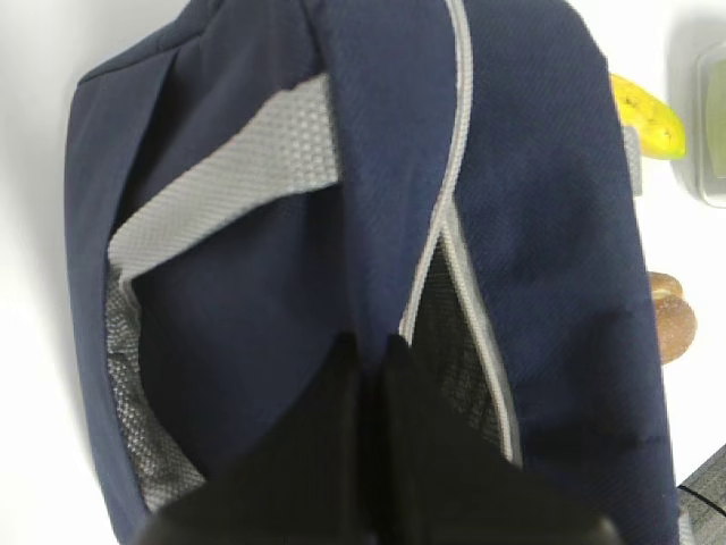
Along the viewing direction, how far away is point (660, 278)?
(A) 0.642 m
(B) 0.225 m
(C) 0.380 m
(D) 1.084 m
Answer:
(C)
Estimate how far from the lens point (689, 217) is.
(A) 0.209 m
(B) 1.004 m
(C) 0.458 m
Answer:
(C)
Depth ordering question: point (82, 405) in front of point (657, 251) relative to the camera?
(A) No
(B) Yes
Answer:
(B)
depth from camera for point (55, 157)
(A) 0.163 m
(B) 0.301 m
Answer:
(B)
